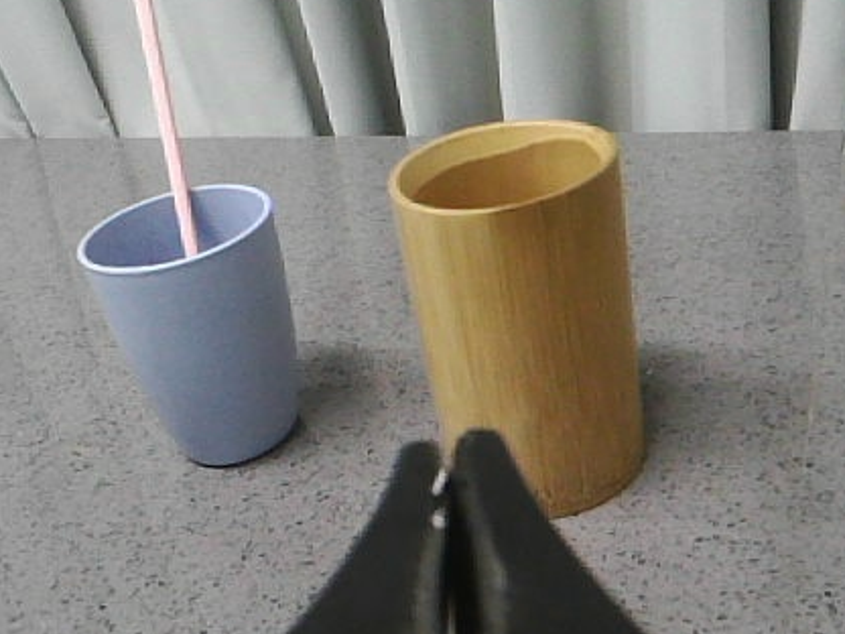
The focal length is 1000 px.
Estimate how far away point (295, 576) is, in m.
0.367
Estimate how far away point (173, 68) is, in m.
0.820
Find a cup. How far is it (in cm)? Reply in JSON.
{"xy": [200, 324], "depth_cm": 38.5}
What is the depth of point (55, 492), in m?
0.435
